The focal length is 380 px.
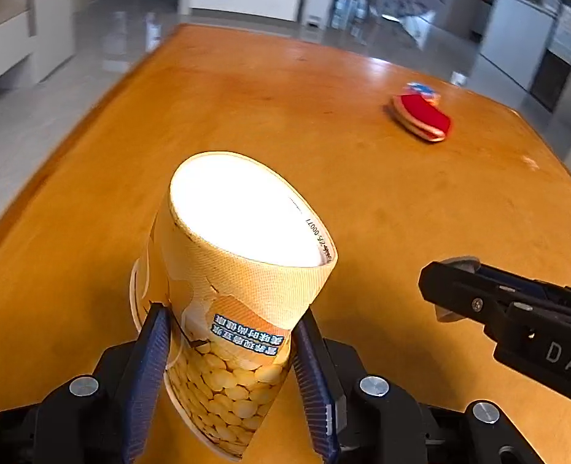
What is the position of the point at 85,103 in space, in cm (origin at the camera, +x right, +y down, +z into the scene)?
(-68.4, -45.6, 113.5)

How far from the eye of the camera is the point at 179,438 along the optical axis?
14.9cm

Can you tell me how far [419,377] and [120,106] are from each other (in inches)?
13.90

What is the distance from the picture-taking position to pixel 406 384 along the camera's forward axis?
197 mm

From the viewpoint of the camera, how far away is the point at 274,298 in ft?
0.303

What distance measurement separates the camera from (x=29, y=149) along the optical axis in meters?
0.905

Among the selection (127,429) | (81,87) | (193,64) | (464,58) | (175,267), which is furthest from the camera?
(464,58)

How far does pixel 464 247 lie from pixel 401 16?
4.286m

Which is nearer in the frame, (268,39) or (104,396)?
(104,396)

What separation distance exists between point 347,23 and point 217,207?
137.67 inches

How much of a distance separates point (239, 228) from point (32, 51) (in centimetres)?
148.7

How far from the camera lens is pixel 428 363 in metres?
0.211

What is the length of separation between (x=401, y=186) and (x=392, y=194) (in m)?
0.022

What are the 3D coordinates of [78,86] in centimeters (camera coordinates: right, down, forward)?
(-77.6, -56.7, 122.3)

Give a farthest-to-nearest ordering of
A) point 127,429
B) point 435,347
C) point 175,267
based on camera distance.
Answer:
point 435,347, point 175,267, point 127,429

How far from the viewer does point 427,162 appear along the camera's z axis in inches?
15.44

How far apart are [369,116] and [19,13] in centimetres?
123.5

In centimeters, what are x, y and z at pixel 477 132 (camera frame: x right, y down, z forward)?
(30.0, -15.0, 51.7)

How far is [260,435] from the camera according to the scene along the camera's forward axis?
159 mm

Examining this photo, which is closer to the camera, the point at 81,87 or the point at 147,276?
the point at 147,276

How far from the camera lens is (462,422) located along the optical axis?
0.233ft

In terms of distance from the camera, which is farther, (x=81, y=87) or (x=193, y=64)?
(x=81, y=87)

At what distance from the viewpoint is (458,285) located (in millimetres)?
144
